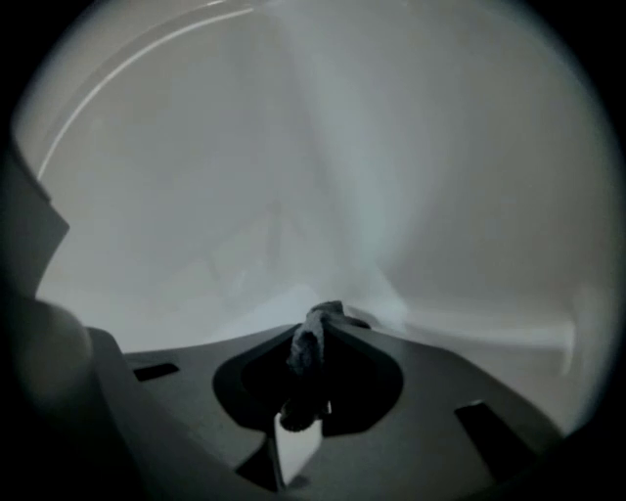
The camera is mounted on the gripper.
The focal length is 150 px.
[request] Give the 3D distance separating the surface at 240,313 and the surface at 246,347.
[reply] 72 millimeters
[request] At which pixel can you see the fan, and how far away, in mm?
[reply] No fan in this image
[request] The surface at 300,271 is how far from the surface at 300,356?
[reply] 75 millimeters
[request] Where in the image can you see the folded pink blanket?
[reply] Folded pink blanket not found
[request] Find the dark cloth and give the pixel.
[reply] 305,347
